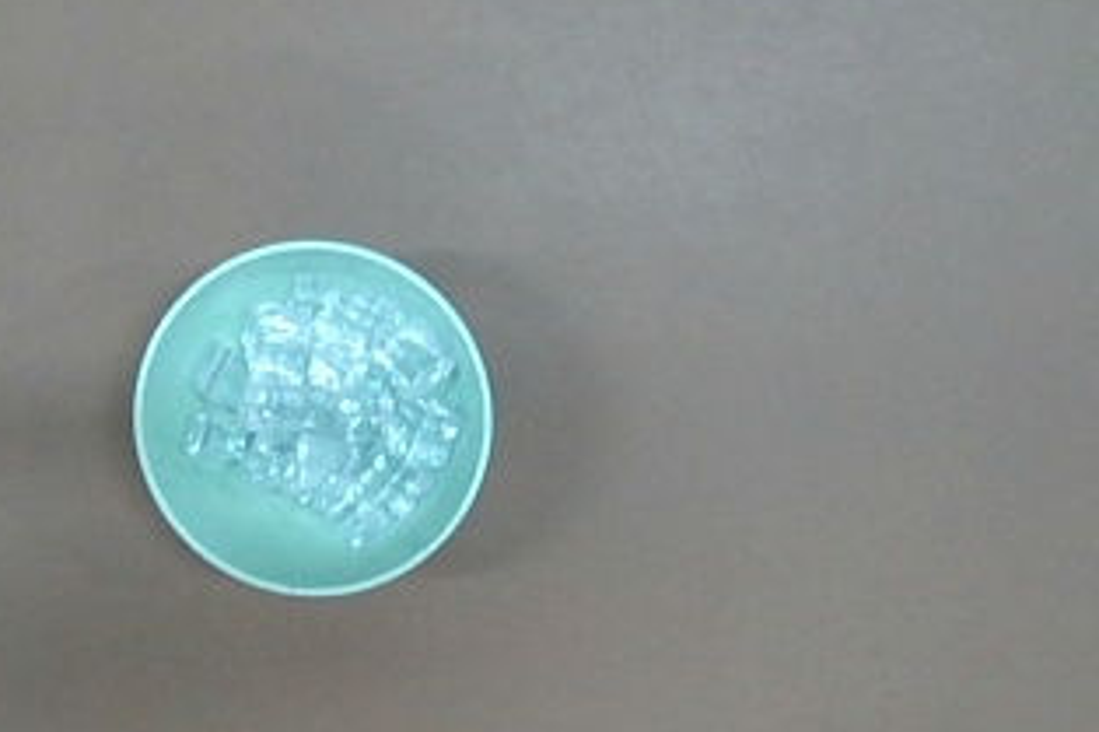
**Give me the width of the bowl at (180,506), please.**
Approximately 13.6 centimeters

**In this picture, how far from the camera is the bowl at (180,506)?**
Approximately 52.5 centimeters

